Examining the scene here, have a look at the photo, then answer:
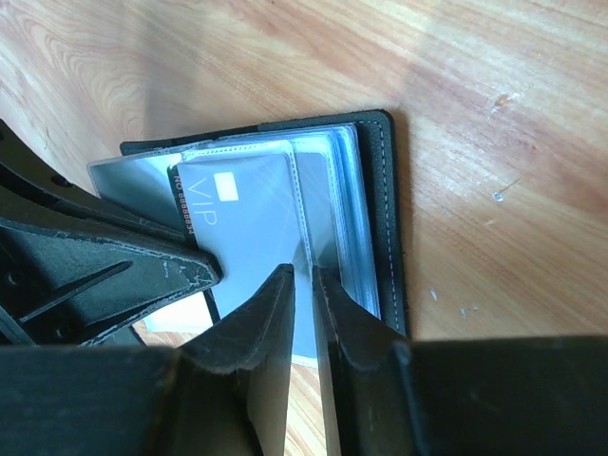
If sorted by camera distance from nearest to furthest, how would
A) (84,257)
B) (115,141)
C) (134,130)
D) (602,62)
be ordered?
(602,62) < (84,257) < (134,130) < (115,141)

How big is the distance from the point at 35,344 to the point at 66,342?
0.040 feet

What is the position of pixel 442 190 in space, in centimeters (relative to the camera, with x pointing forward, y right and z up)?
(12.6, 4.3, 1.2)

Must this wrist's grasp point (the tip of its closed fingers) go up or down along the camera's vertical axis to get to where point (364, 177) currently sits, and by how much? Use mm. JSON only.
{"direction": "up", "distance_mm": 34}

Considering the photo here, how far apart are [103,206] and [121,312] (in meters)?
0.05

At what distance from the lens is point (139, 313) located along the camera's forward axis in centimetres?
17.4

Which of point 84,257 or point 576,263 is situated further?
point 84,257

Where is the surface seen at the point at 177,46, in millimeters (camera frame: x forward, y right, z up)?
(199, -62, 89)

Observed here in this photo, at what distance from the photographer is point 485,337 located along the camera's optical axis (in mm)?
131

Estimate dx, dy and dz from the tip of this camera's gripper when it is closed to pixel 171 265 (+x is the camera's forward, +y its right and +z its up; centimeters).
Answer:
(1.8, -5.0, 0.2)

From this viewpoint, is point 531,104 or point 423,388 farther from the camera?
point 531,104

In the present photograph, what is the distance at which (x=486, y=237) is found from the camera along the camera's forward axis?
0.394ft

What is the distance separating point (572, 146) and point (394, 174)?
0.05 metres

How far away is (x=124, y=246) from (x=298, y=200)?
7.4cm

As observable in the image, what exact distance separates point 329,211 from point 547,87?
7.0 cm

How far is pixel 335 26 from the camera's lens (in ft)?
0.45

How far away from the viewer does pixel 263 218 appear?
152mm

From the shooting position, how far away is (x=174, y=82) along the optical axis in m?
0.21

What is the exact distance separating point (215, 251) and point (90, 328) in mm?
67

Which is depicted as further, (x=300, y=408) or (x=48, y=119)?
(x=48, y=119)

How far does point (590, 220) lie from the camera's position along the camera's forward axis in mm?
101

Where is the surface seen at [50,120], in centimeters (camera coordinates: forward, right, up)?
(34.0, -21.2, 9.0)

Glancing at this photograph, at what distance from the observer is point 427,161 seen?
0.13 m

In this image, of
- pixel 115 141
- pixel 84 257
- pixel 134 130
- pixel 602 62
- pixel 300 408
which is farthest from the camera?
pixel 115 141

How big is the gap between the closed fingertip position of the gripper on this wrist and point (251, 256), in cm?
2.2

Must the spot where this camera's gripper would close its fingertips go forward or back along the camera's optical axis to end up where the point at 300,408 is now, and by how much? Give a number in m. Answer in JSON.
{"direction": "forward", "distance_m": 0.055}

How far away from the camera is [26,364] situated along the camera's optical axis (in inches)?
1.31
